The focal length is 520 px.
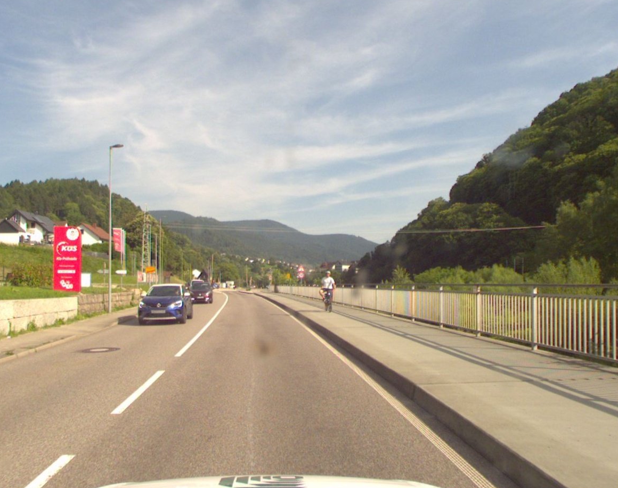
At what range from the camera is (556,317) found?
30.0 feet

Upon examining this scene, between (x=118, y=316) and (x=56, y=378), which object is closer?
(x=56, y=378)

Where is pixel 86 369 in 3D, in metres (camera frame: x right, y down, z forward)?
(-4.17, 2.29, 9.07)

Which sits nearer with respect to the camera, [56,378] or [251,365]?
[56,378]

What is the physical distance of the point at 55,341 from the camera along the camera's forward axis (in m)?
12.7

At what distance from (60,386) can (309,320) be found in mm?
12031

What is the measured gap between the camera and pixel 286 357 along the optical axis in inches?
407

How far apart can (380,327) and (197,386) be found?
8171 mm

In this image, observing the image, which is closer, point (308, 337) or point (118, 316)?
point (308, 337)

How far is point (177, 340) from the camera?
1346cm

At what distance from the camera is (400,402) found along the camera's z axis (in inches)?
249

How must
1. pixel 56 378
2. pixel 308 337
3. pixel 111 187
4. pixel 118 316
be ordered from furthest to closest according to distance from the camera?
1. pixel 111 187
2. pixel 118 316
3. pixel 308 337
4. pixel 56 378

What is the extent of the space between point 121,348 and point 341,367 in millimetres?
5792

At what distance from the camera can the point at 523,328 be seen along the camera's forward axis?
1021 cm

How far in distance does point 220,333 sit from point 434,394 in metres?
10.1

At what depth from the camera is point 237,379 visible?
307 inches

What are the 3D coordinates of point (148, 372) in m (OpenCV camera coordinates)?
(-2.80, 2.19, 8.58)

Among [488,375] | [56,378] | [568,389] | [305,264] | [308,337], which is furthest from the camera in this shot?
[305,264]

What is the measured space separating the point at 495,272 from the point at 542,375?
6868cm

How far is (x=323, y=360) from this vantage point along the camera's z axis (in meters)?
9.90

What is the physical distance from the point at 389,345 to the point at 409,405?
452 centimetres

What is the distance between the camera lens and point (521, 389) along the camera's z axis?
6.24m

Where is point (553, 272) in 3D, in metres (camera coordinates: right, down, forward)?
(19.34, 2.35, 43.86)
